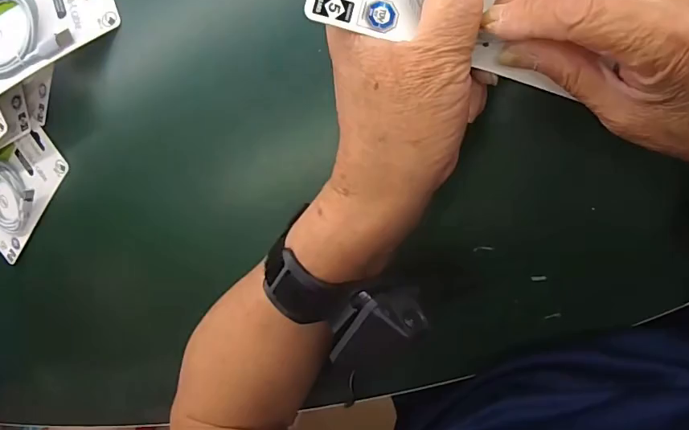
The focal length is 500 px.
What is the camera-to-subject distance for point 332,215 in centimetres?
23.7

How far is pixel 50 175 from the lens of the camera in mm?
429

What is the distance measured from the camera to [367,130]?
21.3 centimetres

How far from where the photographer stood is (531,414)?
26.5cm

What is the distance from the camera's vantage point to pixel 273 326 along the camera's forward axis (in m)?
0.28

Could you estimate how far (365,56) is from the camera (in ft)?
0.67

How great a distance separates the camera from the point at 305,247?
0.25m

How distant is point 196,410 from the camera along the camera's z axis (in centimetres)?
31.7

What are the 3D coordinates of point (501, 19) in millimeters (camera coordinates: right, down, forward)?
(63, -79, 185)

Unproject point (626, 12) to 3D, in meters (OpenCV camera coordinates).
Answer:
(0.099, -0.071, 0.145)

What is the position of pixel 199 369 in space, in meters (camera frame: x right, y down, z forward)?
(-0.098, 0.104, 0.314)

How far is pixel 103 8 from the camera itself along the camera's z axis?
1.178 ft
